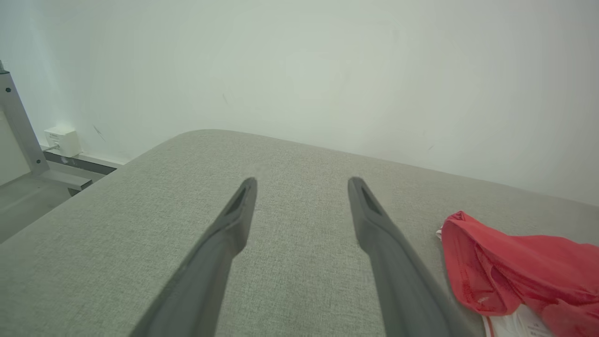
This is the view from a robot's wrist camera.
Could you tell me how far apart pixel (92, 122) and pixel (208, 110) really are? Best guess: 17 inches.
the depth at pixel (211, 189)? 12 inches.
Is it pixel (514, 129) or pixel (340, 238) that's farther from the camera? Pixel (514, 129) sits farther back.
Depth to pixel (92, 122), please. Roughly 29 inches.
